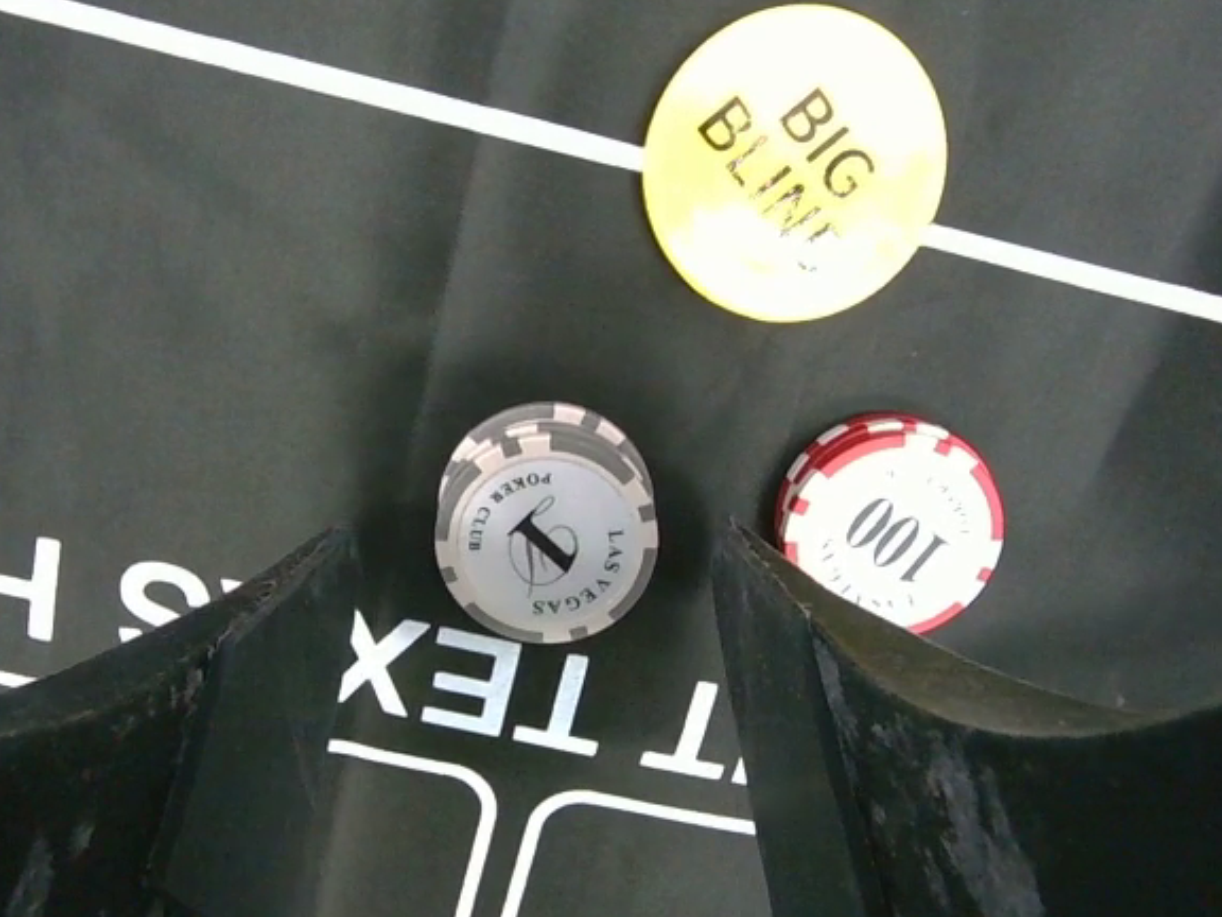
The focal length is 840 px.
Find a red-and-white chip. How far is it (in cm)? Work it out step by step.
Pixel: (894, 516)
Edges: (797, 465), (994, 564)
Size in pixels = √((994 - 797)² + (564 - 465)²) = 220 px
Actual size ≈ 4.1 cm
Depth = focal length · actual size / size in pixels = 840 · 4.1 / 220 = 15.7 cm
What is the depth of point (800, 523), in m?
0.149
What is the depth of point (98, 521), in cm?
15.7
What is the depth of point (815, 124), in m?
0.136
